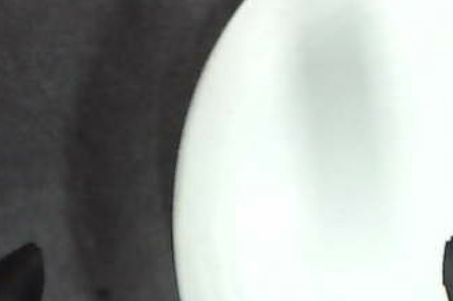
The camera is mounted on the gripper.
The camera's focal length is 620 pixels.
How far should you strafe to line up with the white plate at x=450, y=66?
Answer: Best guess: 71mm to the right.
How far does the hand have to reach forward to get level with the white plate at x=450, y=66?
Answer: That'd be 106mm.
